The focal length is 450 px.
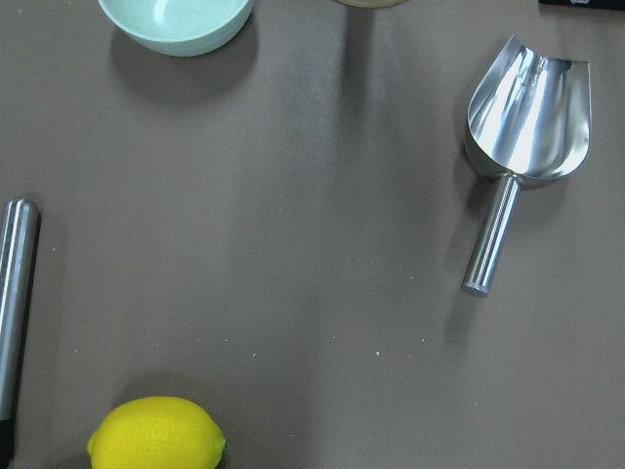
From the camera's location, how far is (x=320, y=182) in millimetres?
382

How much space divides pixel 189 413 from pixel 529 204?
0.310m

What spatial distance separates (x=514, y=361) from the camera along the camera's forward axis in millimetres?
351

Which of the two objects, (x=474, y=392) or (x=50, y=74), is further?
(x=50, y=74)

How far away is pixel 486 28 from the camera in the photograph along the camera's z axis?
0.409 metres

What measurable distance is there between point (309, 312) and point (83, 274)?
0.188 metres

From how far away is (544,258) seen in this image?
0.367 meters

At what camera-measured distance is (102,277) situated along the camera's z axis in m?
0.369

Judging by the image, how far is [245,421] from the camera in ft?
1.134

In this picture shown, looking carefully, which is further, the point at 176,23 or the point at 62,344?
the point at 176,23

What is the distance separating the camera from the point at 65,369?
0.355 metres

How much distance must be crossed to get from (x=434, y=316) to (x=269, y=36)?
11.22 inches

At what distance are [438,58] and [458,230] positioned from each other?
0.157 meters

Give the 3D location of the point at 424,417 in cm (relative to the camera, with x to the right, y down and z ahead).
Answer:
(8.4, 14.1, 34.4)

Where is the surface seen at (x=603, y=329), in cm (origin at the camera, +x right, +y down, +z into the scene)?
(22.8, 7.6, 35.5)

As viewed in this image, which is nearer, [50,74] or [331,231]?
[331,231]

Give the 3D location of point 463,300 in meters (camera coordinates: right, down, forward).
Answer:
(0.120, 0.054, 0.361)

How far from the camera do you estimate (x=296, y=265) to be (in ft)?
1.210

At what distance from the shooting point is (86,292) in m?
0.367

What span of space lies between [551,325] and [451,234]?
0.342 feet

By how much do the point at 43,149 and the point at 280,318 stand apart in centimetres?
25.4
